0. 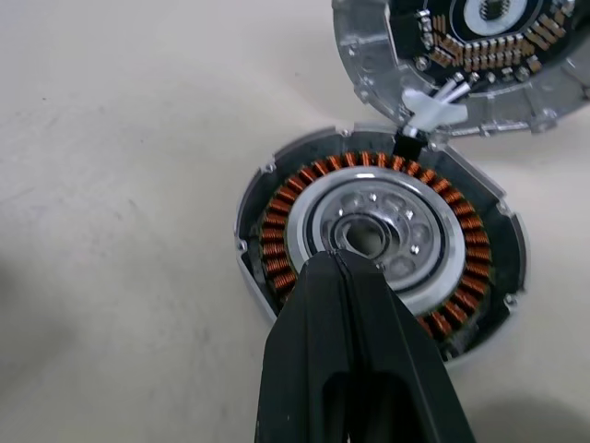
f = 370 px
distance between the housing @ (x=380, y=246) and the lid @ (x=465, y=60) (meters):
0.074
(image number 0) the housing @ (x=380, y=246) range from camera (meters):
0.119
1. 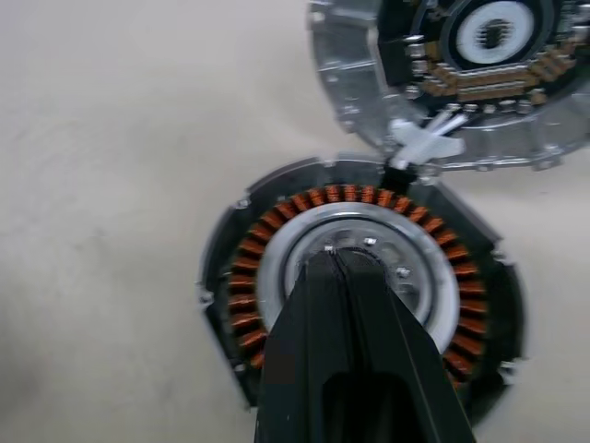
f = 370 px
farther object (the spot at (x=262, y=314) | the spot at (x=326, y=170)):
spot at (x=326, y=170)
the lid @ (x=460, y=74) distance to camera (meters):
0.113
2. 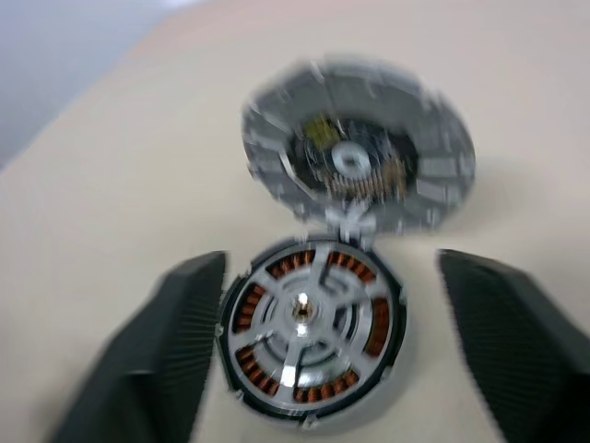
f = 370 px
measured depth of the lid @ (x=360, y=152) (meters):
0.167
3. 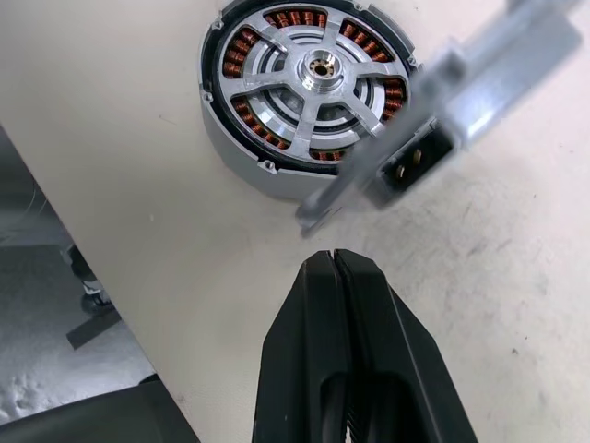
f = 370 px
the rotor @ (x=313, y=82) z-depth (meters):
0.145
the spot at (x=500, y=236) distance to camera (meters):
0.177
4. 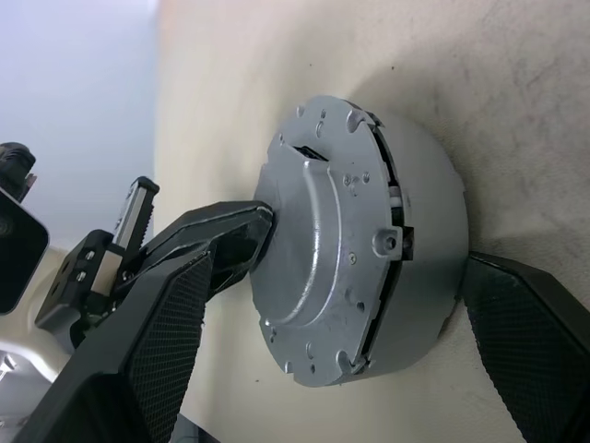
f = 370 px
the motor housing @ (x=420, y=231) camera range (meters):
0.083
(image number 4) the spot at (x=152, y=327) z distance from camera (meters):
0.063
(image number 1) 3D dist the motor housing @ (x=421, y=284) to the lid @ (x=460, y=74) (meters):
0.067
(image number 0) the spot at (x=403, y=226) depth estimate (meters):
0.123
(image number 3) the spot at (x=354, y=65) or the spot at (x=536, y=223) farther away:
spot at (x=536, y=223)
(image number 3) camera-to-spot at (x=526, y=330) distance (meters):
0.165
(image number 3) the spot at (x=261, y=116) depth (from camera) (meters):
0.144
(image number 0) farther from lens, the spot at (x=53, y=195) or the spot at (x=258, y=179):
spot at (x=53, y=195)
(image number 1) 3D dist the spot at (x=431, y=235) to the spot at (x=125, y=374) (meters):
0.111
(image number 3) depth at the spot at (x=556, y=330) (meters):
0.168
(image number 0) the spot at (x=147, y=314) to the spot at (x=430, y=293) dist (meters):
0.101
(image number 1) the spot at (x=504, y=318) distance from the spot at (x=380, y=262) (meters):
0.038
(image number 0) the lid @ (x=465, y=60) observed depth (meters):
0.128
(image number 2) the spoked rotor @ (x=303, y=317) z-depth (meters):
0.158
